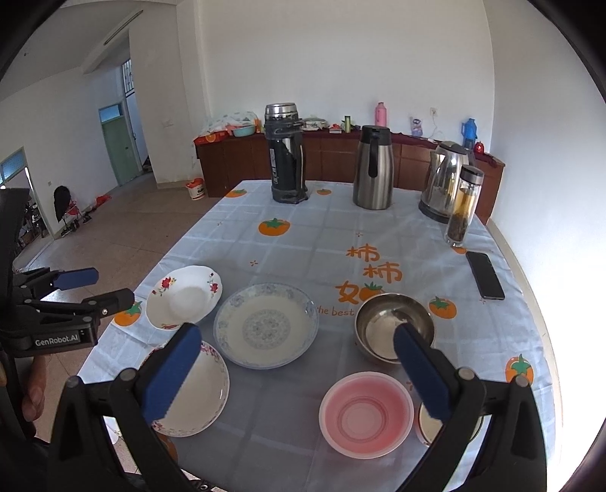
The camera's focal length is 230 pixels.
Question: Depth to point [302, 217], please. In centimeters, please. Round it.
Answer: Roughly 69 cm.

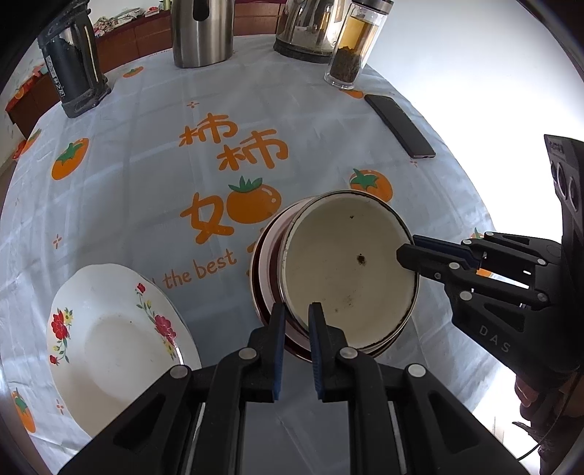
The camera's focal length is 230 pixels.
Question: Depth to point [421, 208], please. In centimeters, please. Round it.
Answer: Roughly 27 cm.

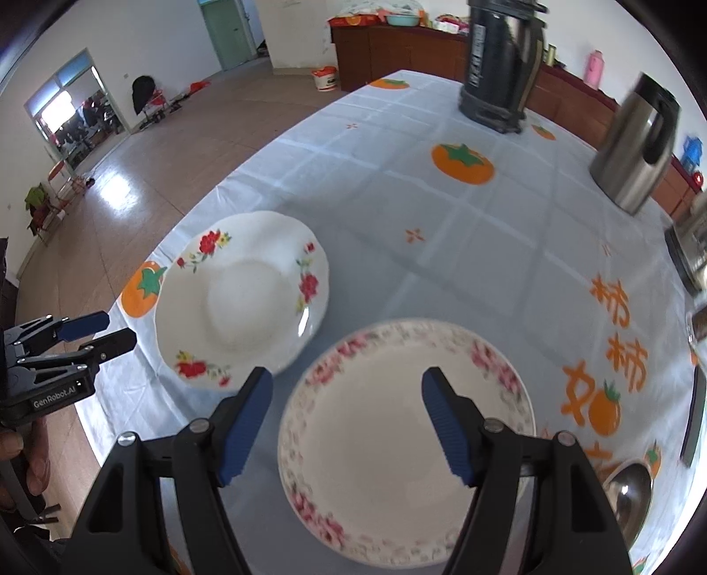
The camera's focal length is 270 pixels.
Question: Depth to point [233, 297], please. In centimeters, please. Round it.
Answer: Roughly 25 cm.

